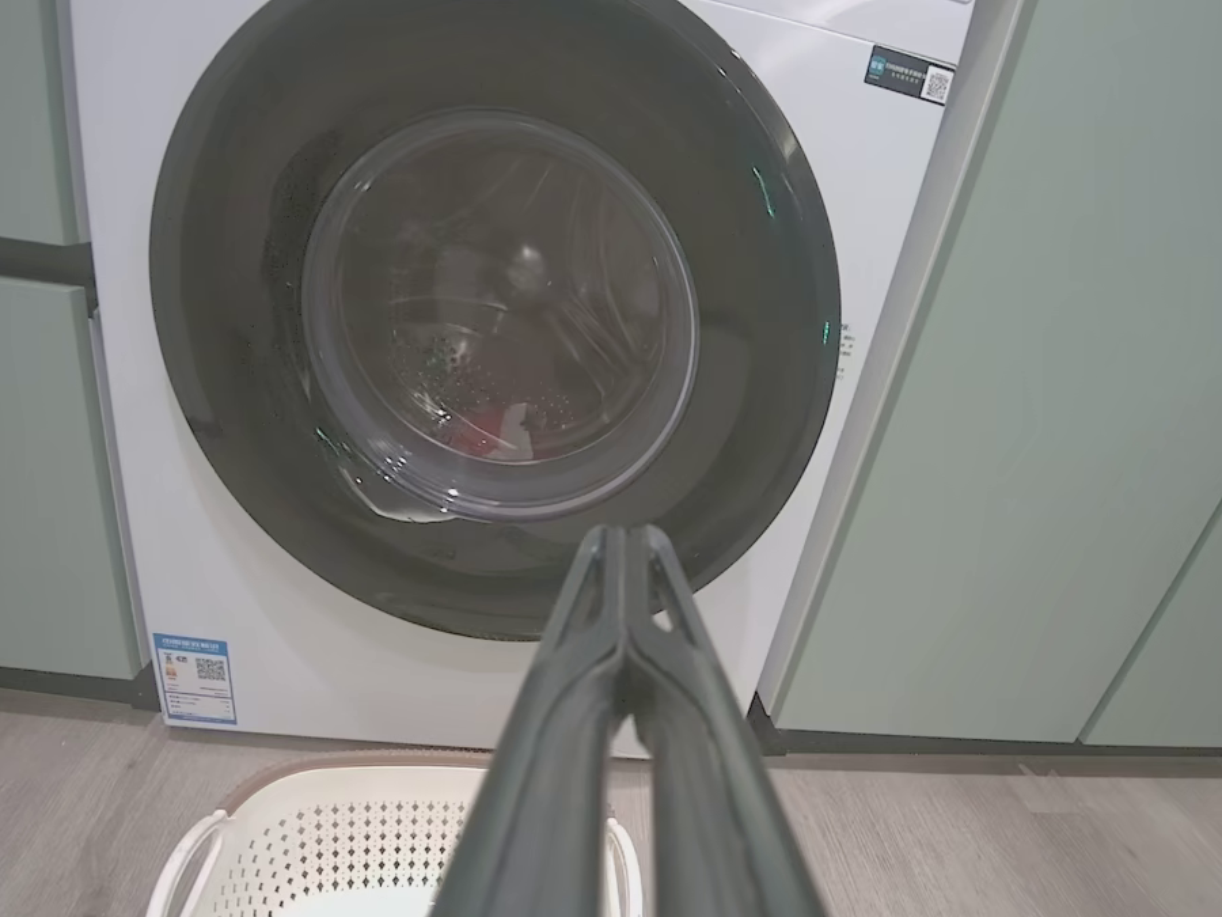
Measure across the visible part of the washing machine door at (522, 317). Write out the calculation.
True size ≈ 49.8 cm
Endpoints: (156, 317), (838, 317)
Apparent size = 838 − 156 = 682 px
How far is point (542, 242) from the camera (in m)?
0.52
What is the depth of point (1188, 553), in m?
0.72
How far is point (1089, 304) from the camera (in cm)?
57.5
